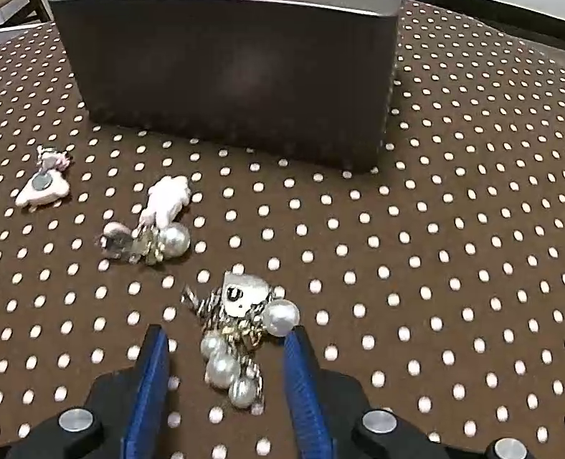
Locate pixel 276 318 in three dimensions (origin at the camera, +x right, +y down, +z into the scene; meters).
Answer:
(-0.002, 0.026, 0.129)

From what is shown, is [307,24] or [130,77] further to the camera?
[130,77]

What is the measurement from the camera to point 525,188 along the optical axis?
0.17 meters

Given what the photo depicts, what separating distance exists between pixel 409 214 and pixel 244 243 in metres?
0.06

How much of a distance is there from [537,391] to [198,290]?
11.5 centimetres

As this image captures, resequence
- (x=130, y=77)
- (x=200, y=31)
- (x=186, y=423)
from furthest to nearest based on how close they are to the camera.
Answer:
1. (x=130, y=77)
2. (x=200, y=31)
3. (x=186, y=423)

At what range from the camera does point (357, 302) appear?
0.14 metres

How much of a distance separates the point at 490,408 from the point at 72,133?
0.680 ft

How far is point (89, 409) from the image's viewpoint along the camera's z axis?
0.07m

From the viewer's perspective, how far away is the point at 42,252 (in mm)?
148

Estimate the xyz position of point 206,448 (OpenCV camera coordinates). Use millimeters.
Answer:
(-19, 59, 108)

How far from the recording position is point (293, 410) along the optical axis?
0.10m

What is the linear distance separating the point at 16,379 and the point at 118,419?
0.214 ft

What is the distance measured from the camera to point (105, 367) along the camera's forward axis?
0.399 ft

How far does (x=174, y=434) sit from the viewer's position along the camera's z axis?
0.361 ft

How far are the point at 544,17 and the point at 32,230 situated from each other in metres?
2.37

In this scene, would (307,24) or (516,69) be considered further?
(516,69)

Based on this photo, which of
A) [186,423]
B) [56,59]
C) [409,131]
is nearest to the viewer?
[186,423]

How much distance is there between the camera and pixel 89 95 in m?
0.19

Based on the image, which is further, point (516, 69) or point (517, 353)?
point (516, 69)

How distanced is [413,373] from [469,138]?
0.11 metres

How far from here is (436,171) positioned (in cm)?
17.5

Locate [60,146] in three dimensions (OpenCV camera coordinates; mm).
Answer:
(-103, -39, 187)
